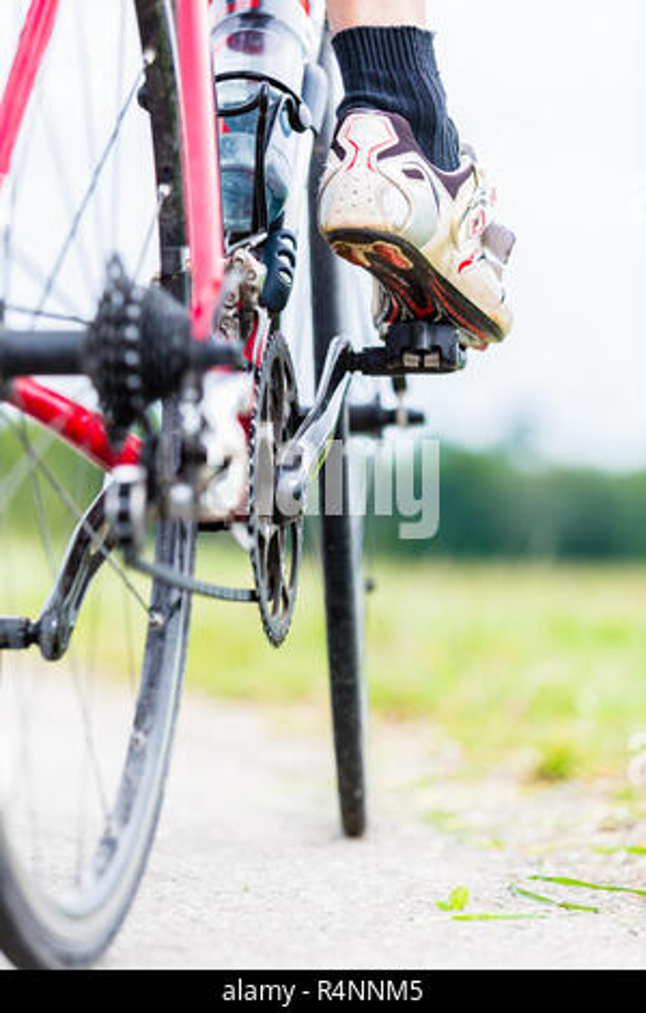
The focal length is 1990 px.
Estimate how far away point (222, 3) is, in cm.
136.8
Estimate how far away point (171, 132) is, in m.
1.205
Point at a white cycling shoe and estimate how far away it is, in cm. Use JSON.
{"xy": [416, 227], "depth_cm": 126.9}
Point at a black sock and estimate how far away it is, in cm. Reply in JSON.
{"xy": [399, 85], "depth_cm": 130.5}
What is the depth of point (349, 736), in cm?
159.7
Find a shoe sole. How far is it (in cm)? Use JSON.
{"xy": [412, 279], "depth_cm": 131.3}
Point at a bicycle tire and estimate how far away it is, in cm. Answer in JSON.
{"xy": [336, 542], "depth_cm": 157.7}
